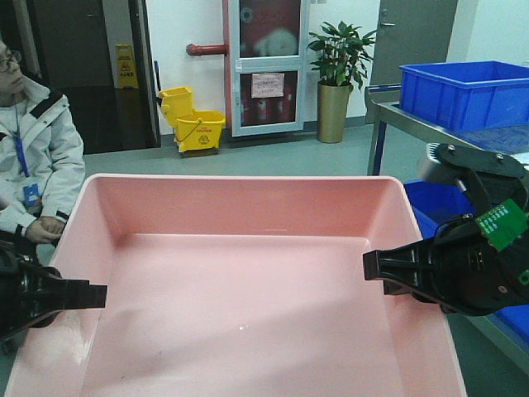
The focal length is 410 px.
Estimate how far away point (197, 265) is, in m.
0.46
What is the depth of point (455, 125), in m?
1.40
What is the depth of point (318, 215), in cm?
46.0
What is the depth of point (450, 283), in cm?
29.9
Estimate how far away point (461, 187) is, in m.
0.31
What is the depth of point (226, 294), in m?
0.44
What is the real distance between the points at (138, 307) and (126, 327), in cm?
2.3
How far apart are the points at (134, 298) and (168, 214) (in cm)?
9.6
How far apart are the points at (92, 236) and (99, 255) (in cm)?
2.8
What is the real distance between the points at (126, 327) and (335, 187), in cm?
25.9
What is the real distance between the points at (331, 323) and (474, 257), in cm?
18.3
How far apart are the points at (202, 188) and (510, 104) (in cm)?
138.2
